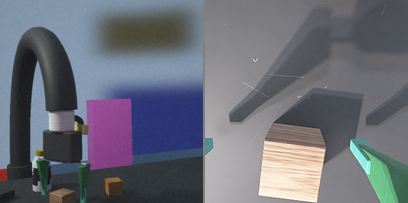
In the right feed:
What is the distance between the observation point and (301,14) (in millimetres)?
144

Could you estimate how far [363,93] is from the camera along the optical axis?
6.15 inches

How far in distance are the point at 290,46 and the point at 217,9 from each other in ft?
0.20

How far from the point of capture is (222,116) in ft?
0.51

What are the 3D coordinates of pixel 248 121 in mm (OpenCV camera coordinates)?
(-48, 17, 156)

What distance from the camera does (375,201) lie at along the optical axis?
173 millimetres

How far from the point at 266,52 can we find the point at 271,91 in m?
0.03

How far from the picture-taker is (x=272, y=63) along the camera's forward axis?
14.9cm

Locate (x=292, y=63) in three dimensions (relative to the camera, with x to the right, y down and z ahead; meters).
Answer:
(-0.011, -0.030, 0.150)

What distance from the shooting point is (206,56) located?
0.15 metres

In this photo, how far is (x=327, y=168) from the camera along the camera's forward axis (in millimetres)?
166

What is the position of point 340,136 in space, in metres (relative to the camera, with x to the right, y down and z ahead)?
(0.028, 0.029, 0.162)

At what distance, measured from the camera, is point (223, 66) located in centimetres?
14.8

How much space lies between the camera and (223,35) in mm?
144

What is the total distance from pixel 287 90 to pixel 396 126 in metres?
0.09
